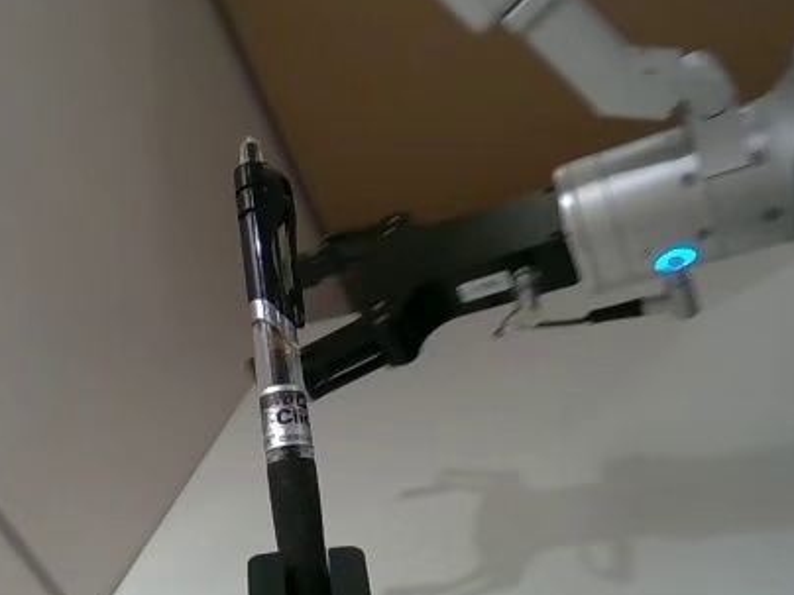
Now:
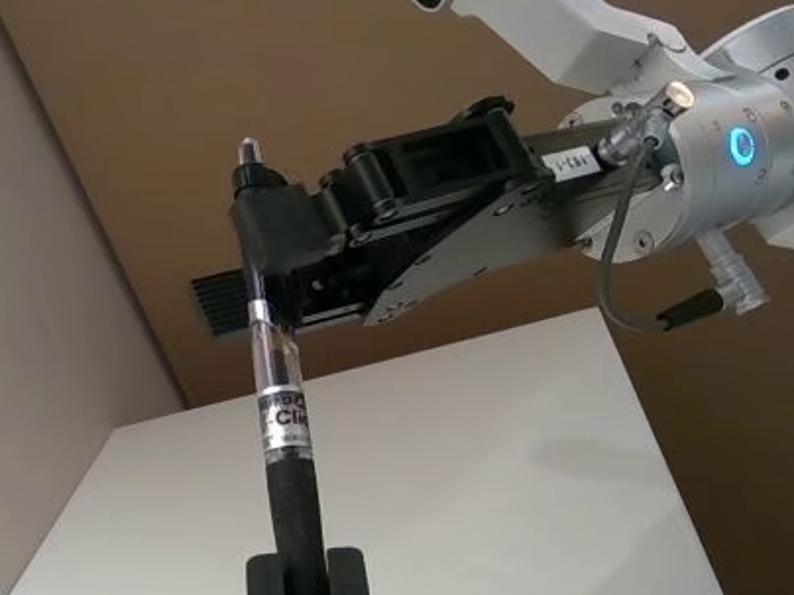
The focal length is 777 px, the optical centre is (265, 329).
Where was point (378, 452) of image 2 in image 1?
[583, 351]
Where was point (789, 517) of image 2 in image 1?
out of view
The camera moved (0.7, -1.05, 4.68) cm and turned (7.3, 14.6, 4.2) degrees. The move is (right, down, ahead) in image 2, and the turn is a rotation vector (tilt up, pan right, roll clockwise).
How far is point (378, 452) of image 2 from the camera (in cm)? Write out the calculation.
Match in image 1: (583, 351)
Lens distortion: small
Without the rotation = (583, 351) rotated by (-7.3, -14.6, -4.2) degrees = (376, 431)
Shift in y = 431 - 452 = -21 px
Pixels from centre = 431 - 329 = 102 px
Depth = (focal length * move down - pixels from centre * move ahead) / shift = (777 * (-1.05) - 102 * 4.68) / (-21) = (-815.85 - 477.36) / (-21) = -1293.21 / (-21) = 61.6 cm
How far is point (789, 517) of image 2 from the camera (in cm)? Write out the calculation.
Match in image 1: out of view, so can't triangulate
Depth by eye ~ 83.0 cm
